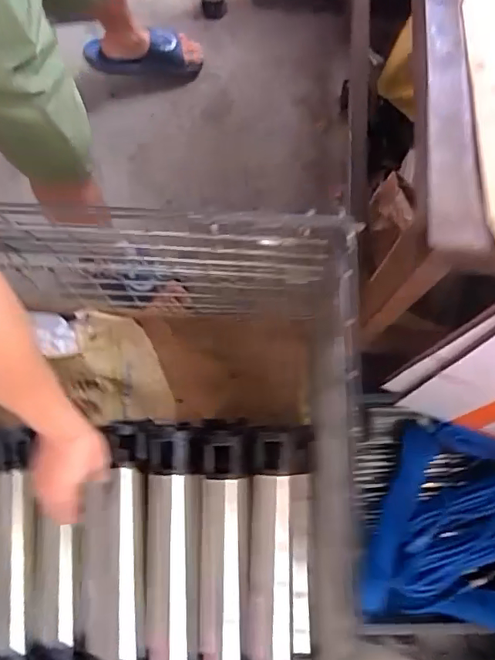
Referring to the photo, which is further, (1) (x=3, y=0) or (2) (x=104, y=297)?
(2) (x=104, y=297)

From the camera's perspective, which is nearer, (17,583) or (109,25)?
(17,583)

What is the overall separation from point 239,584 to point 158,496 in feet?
0.52

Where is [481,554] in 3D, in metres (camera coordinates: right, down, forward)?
(0.408, 0.388, 0.877)

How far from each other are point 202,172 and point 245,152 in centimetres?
12.5

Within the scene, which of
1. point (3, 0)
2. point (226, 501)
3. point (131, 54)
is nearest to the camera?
point (3, 0)

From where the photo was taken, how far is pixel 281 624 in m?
0.70

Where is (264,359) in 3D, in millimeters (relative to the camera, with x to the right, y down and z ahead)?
(32, 52, 927)

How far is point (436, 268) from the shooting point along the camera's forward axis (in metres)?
0.48

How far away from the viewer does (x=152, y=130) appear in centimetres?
134.9

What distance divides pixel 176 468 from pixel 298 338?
1.137 feet

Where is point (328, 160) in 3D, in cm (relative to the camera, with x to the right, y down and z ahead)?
(20.6, -43.4, 123.1)

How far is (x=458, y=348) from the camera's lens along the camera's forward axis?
0.66 meters

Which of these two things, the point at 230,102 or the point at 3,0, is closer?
the point at 3,0

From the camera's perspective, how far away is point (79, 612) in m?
0.76

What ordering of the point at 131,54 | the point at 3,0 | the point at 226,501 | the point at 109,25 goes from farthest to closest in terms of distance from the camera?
the point at 131,54 > the point at 109,25 > the point at 226,501 > the point at 3,0

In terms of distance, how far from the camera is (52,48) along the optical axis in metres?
0.61

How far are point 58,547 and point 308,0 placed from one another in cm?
140.2

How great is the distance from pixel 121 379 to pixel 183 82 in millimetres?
846

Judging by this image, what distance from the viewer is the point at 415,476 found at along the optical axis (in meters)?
0.96

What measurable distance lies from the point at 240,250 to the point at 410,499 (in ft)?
2.03

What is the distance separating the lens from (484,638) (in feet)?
2.97

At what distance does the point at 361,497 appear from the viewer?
0.96 metres
